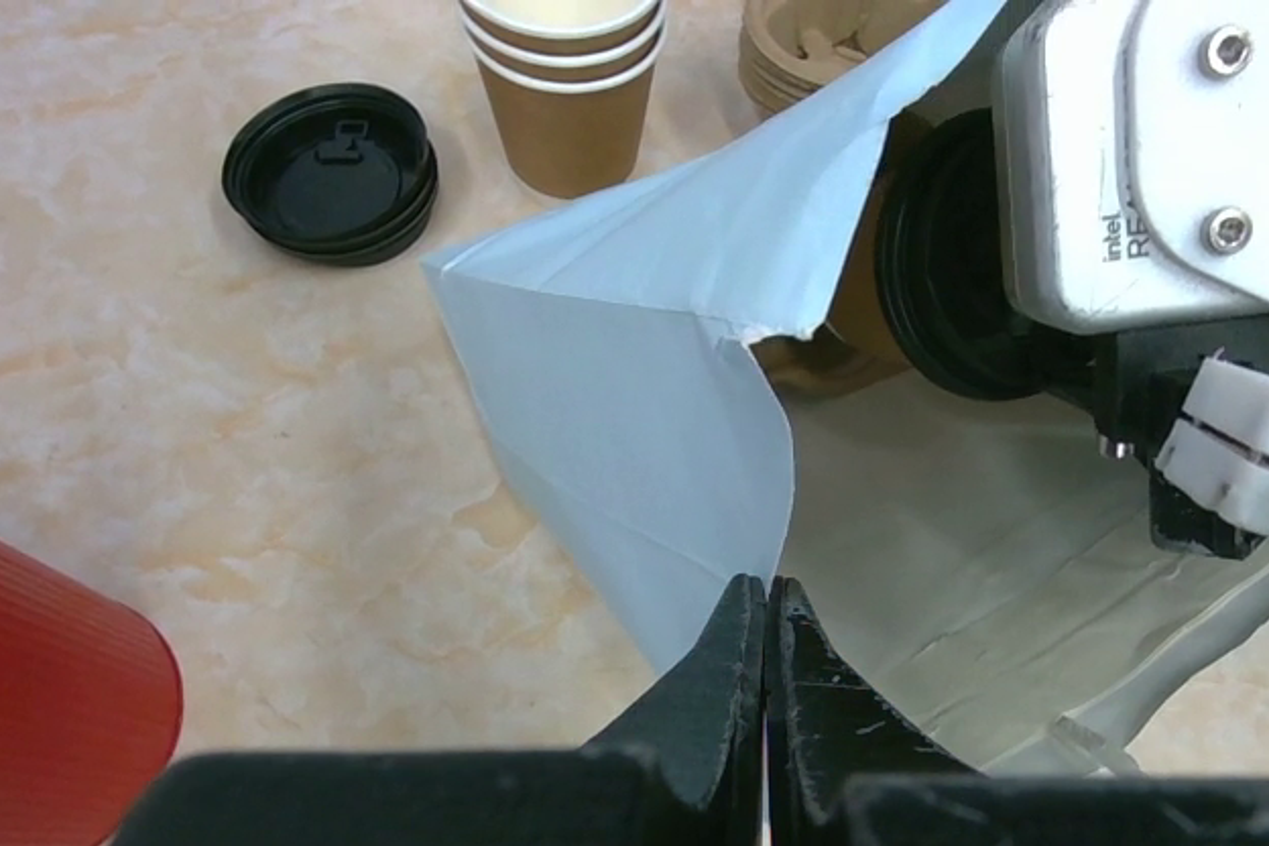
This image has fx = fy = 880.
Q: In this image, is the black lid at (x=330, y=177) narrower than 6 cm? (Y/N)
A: N
